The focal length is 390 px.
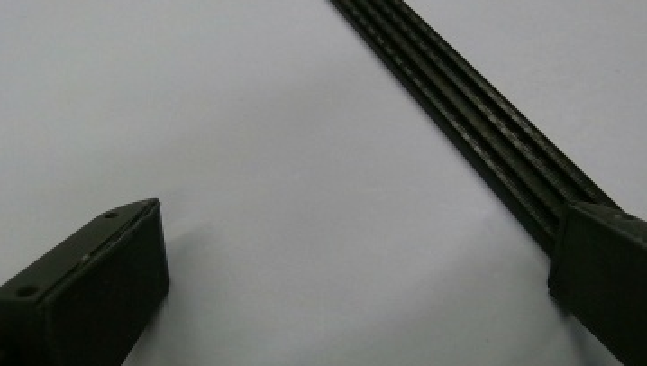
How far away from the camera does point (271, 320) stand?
3.59 inches

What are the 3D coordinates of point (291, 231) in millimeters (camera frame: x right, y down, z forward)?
(-8, 13, 101)

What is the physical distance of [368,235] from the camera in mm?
101

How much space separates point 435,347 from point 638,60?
115 mm

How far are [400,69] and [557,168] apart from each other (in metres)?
0.053

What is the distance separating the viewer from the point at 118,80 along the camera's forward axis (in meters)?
0.122

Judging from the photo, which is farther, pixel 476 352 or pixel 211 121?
pixel 211 121

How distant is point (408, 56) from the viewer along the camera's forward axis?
0.409 ft

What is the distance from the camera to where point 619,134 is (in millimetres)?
114

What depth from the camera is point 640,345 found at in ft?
0.205

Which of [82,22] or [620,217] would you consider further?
[82,22]

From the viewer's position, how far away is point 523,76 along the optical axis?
4.87 inches

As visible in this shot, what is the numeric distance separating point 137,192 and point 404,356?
0.080 meters

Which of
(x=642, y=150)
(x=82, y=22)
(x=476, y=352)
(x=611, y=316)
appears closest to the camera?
(x=611, y=316)

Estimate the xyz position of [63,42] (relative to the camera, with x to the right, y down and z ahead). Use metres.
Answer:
(-0.086, -0.046, 0.129)

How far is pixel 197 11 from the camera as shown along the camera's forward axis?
0.135 metres

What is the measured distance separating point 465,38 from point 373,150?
54 mm

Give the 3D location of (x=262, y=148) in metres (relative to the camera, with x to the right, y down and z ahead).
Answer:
(-0.017, -0.010, 0.112)

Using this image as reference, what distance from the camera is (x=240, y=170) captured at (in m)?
0.109

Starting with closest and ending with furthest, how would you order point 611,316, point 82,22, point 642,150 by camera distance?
point 611,316
point 642,150
point 82,22

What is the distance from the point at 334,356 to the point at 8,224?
3.61 inches

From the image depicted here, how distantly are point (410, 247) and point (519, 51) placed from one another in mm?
79

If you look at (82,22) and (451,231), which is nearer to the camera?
(451,231)
